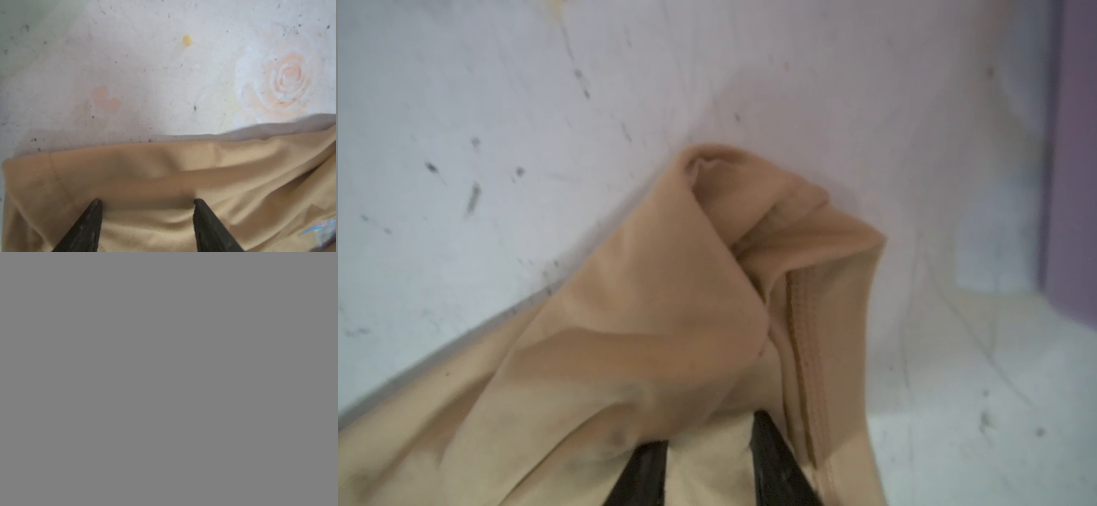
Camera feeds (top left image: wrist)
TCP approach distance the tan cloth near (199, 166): 2.2 centimeters.
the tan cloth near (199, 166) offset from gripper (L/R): 3.5 centimeters right.
